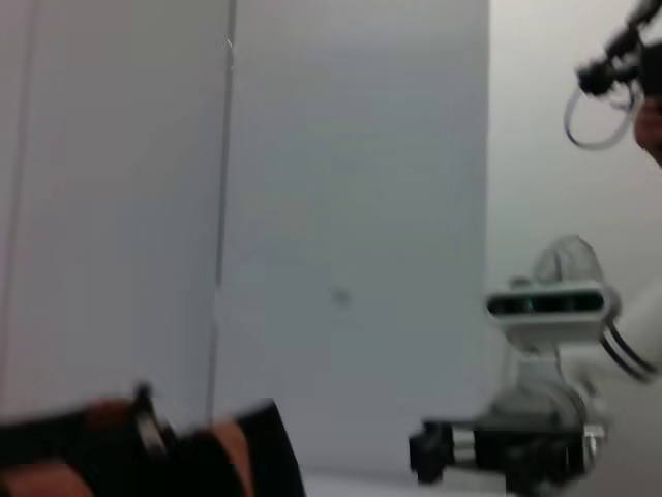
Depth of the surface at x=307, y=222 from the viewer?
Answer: Around 97.2 cm.
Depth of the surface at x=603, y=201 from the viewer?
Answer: Around 197.0 cm.
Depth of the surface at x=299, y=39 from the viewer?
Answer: Around 101.2 cm.
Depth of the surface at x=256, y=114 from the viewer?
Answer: Around 102.2 cm.
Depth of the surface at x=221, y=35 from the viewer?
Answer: Around 97.3 cm.
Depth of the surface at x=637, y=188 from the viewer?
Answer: Around 196.8 cm.
